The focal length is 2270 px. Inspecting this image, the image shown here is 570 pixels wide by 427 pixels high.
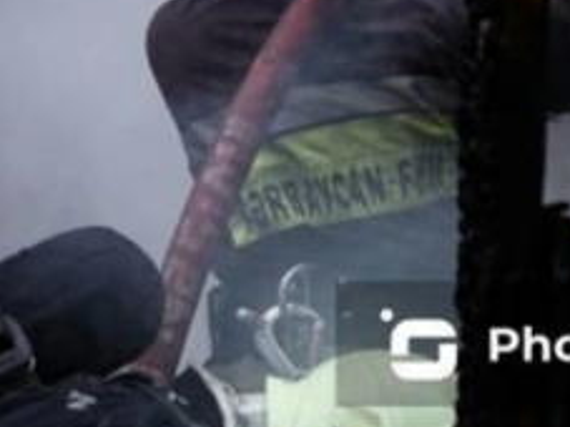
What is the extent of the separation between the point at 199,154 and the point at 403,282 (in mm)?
490

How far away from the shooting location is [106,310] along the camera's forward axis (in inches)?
143

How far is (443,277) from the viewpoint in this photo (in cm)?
412

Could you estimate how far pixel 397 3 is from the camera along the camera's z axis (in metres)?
4.02

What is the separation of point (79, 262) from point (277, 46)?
0.51 m

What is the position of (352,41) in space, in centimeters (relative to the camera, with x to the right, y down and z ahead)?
(12, -30, 400)

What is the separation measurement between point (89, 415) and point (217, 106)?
1089 millimetres

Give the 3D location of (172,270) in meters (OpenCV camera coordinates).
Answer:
(-0.18, 0.09, 3.72)

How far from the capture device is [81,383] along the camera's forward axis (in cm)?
350

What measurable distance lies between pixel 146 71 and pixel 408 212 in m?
4.07

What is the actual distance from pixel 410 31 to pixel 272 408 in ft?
2.34

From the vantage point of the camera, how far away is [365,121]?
4033 millimetres

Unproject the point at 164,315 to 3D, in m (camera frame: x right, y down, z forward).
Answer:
(-0.19, 0.16, 3.68)

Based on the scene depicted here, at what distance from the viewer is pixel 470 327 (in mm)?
2370

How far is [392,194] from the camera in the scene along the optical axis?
407cm

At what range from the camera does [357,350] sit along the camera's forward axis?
4004mm

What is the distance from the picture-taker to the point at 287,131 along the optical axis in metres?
4.03

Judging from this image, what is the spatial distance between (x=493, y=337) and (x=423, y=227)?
5.84 feet
